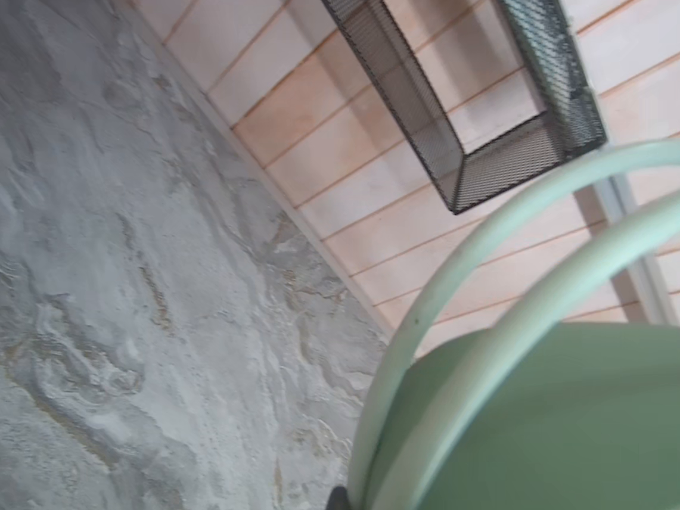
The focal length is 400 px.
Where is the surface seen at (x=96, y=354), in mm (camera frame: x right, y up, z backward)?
(-212, -82, -358)

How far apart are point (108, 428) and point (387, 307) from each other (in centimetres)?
45.1

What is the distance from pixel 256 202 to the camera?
0.55 metres

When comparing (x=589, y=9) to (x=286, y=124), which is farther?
(x=286, y=124)

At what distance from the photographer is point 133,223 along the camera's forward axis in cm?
41.9

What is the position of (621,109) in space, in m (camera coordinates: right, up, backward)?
(0.296, 0.142, -0.413)

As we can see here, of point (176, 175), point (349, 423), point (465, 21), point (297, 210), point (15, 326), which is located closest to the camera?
point (15, 326)

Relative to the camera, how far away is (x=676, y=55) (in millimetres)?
374

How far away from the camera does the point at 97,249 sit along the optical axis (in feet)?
1.27

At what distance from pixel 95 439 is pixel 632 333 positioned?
15.39 inches

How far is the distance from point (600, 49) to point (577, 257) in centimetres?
43.8

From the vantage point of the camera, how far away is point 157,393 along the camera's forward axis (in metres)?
0.38

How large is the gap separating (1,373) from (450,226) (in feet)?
1.64

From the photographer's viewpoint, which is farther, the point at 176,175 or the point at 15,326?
the point at 176,175

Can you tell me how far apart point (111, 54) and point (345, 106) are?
0.26 meters

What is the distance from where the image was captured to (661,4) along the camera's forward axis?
0.36 metres

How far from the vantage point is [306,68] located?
0.50 meters

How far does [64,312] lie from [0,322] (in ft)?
0.14

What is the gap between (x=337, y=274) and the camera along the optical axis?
621 millimetres

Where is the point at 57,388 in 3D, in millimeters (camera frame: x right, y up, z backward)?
(-227, -101, -331)

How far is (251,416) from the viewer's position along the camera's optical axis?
44.5 centimetres

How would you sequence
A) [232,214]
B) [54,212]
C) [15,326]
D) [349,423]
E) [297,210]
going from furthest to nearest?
[297,210] > [349,423] > [232,214] > [54,212] > [15,326]

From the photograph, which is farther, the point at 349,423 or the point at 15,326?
the point at 349,423
